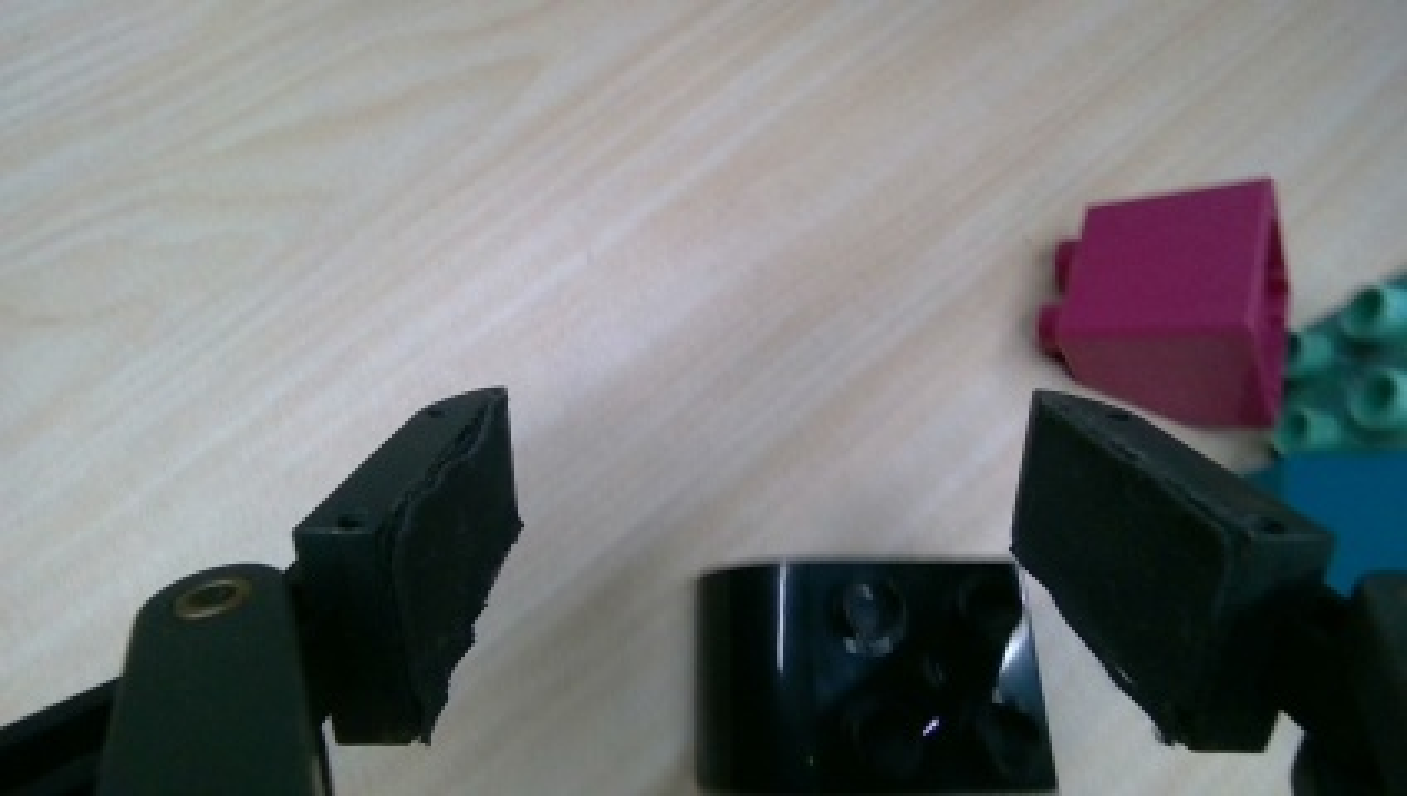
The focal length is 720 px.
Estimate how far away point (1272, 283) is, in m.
0.134
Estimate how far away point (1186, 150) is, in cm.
16.2
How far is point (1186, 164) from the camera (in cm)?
16.0
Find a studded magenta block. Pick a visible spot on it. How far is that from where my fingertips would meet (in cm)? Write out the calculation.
Where the fingertips would meet: pixel (764, 446), depth ≈ 11.4 cm
Studded magenta block: pixel (1173, 300), depth ≈ 11.9 cm
Forward = object depth - fingertip depth = 11.9 - 11.4 = 0.5 cm
Right of the fingertips ≈ 6.9 cm
Down from the fingertips ≈ -2.4 cm
Total distance = √(forward² + right² + down²) = √(0.5² + 6.9² + (-2.4)²) = 7.3 cm
